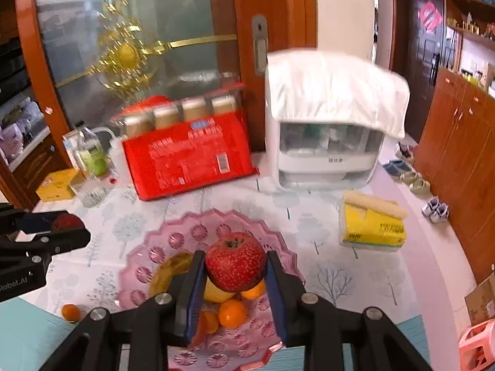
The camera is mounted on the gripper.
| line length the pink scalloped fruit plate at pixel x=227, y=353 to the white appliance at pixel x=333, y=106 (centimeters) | 40.9 |
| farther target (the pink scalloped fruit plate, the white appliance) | white appliance |
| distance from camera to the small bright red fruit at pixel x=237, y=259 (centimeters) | 10.3 |
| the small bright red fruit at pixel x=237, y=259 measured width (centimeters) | 3.0 |
